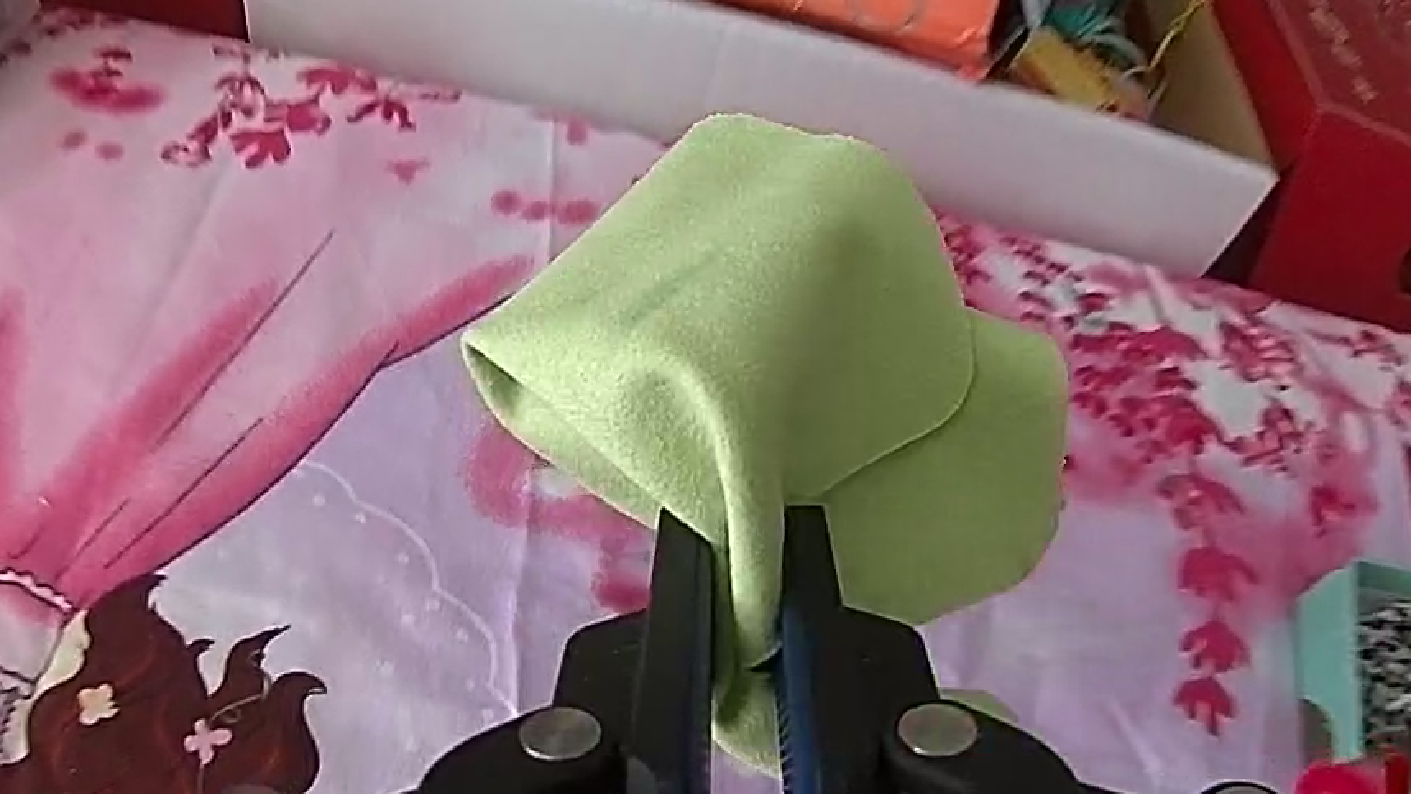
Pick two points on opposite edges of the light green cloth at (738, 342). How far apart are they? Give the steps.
Physical span ~ 6.7 cm
Opposite edges: (628, 195), (941, 613)
Apparent span = sqrt((941 - 628)**2 + (613 - 195)**2) = 522 px
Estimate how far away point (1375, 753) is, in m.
0.227
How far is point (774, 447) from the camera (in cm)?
11.1
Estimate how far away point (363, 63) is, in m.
0.350
